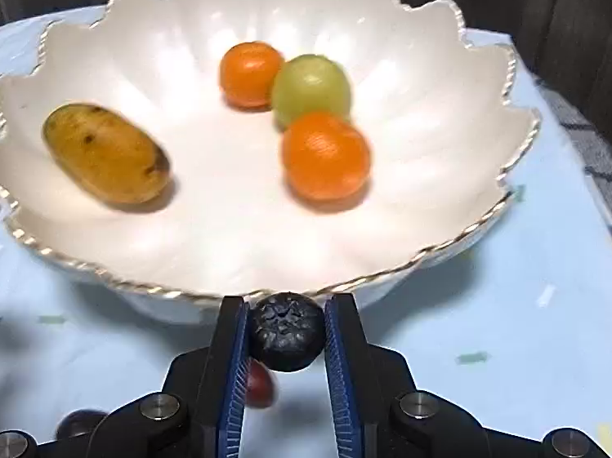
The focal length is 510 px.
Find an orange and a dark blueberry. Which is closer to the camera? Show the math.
Orange: at (325, 155), depth: about 23.8 cm
Dark blueberry: at (288, 335), depth: about 11.2 cm
Compare the depths: 11.2 < 23.8
Answer: dark blueberry
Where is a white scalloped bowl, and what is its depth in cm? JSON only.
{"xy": [439, 122], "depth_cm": 28.2}
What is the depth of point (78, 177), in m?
0.246
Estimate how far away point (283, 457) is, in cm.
17.0
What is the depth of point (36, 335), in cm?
20.9
